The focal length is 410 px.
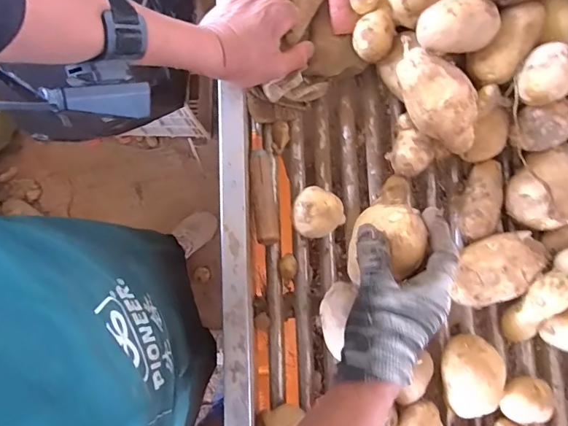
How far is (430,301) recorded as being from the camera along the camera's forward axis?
0.314 m

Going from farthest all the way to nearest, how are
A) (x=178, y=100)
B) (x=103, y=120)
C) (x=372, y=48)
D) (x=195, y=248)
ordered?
(x=195, y=248)
(x=178, y=100)
(x=103, y=120)
(x=372, y=48)

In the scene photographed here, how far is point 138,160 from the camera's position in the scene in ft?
4.524

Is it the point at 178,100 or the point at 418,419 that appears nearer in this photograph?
the point at 418,419

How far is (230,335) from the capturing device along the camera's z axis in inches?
15.98

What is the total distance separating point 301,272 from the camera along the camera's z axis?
46.8cm

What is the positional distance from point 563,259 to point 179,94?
0.827 m

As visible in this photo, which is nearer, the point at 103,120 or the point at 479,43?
the point at 479,43

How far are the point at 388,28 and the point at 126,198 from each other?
44.81 inches

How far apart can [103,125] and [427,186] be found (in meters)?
0.705

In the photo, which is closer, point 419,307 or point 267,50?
point 419,307

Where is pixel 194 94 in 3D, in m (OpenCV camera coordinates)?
(-0.308, -0.409, 1.459)

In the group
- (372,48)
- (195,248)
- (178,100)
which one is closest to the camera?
(372,48)

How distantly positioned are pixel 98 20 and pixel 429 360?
0.409 metres

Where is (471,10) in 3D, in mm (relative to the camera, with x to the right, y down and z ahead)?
(169, -182, 366)

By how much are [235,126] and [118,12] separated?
15.4cm

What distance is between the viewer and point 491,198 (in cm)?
42.3

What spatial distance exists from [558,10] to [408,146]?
0.190 m

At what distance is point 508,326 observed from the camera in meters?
0.432

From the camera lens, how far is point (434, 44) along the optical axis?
0.385 metres

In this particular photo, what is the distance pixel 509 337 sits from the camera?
434 mm

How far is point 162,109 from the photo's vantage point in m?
1.023

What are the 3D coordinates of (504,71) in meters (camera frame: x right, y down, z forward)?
(0.216, -0.138, 0.393)
